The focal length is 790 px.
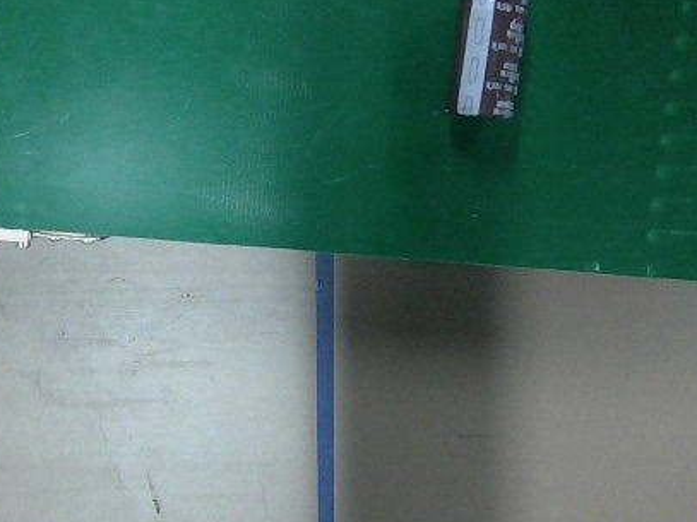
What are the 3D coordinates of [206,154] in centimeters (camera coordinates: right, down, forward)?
(-6.7, -5.0, 37.5)

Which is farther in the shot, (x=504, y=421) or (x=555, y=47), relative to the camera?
(x=504, y=421)

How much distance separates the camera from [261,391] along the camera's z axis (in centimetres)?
46.4

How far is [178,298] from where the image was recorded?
0.453 meters

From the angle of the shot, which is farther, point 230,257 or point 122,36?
point 230,257

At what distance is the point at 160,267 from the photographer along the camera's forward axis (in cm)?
45.0

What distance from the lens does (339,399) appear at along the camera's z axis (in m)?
0.467

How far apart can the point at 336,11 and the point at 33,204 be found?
0.555ft

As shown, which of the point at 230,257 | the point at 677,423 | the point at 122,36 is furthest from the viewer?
the point at 677,423

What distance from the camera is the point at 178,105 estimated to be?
0.371 meters

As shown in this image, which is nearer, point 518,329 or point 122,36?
point 122,36

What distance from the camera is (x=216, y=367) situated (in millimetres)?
460

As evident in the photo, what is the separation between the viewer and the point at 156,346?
1.499ft

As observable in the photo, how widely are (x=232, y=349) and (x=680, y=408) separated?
0.882 ft

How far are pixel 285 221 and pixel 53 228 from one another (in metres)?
0.111

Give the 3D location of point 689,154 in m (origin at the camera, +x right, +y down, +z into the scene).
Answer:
(0.164, -0.051, 0.391)

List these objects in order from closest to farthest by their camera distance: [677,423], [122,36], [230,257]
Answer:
1. [122,36]
2. [230,257]
3. [677,423]

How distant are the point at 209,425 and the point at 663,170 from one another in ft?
0.931

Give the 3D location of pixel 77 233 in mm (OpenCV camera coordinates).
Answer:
(-130, -13, 376)

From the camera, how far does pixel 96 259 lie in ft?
1.467

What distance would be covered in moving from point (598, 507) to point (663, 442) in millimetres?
56

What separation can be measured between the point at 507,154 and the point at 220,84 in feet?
0.461

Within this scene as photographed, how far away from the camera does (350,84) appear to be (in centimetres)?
37.5
